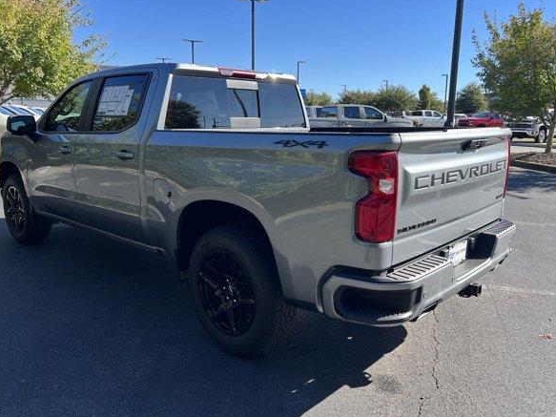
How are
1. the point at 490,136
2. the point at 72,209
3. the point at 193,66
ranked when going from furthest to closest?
the point at 72,209 → the point at 193,66 → the point at 490,136

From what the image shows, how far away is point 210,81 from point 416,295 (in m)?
2.43

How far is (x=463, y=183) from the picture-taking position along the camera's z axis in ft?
9.65

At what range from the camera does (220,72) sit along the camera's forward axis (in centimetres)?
399

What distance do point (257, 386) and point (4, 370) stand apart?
5.30 feet

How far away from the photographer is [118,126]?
151 inches

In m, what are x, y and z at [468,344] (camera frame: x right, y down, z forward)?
(1.36, 0.97, 3.41)

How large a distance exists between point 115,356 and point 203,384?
0.70 metres

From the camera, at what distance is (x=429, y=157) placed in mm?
2622

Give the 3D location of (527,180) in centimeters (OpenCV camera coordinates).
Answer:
(591, -66, 1133)

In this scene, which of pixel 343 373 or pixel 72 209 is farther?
pixel 72 209

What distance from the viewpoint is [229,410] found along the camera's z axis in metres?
2.65

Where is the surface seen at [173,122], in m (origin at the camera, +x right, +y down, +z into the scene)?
(-0.80, -0.65, 3.60)

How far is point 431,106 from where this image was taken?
227ft

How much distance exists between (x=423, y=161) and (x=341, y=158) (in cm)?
49

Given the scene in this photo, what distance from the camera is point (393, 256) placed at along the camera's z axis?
2.49 meters

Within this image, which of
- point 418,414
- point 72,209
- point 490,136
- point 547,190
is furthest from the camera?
point 547,190

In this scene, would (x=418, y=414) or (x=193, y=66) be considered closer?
(x=418, y=414)

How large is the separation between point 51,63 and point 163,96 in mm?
9921

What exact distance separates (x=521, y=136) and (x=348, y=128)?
26991 mm

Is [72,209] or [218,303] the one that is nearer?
[218,303]

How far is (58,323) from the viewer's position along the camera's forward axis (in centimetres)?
364

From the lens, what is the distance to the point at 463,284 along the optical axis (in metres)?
2.92
